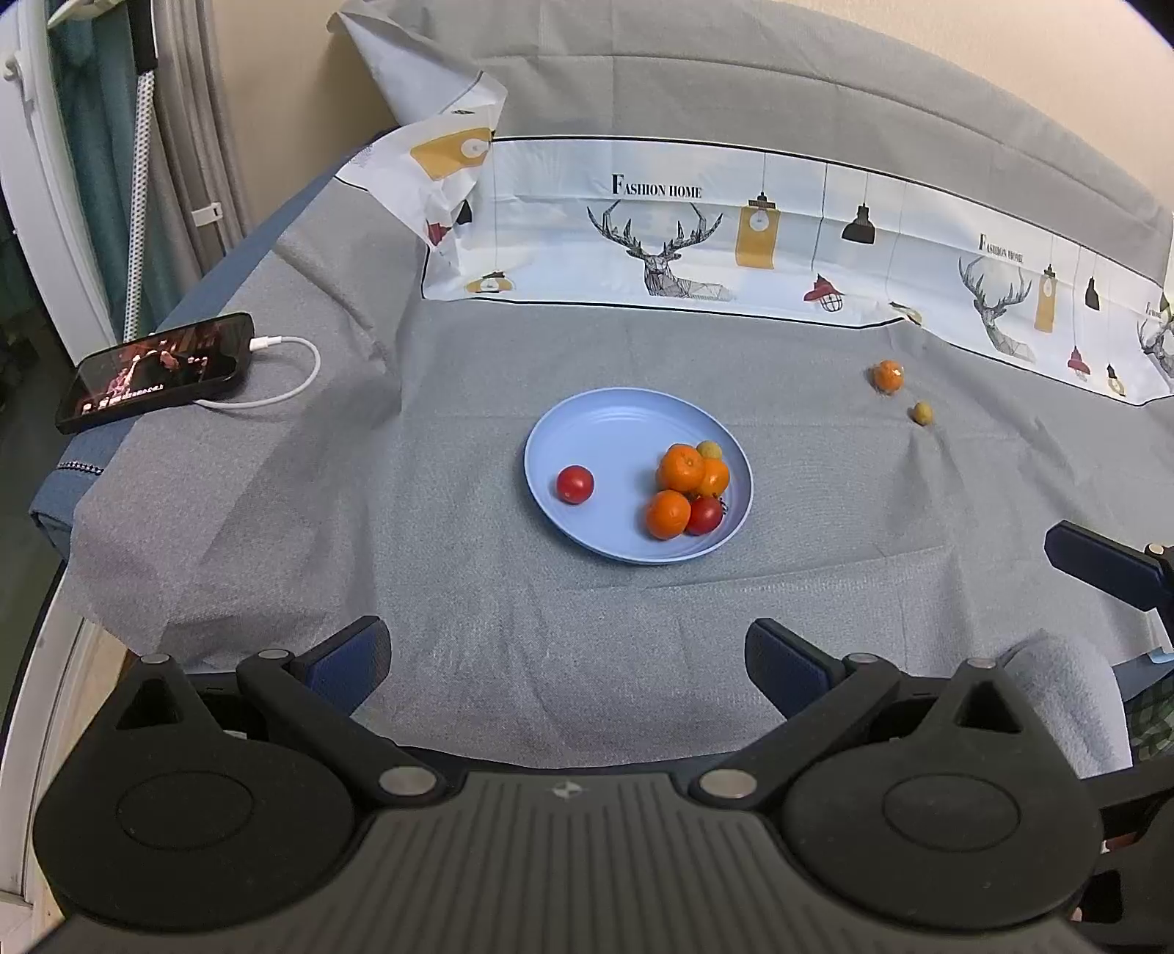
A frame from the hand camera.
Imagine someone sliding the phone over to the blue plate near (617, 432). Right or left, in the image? right
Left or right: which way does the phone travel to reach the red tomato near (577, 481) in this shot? right
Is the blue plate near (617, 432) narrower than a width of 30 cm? yes
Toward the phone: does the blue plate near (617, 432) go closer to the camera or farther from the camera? closer
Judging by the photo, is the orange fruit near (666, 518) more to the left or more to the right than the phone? right
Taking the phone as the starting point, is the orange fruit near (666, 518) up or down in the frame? down
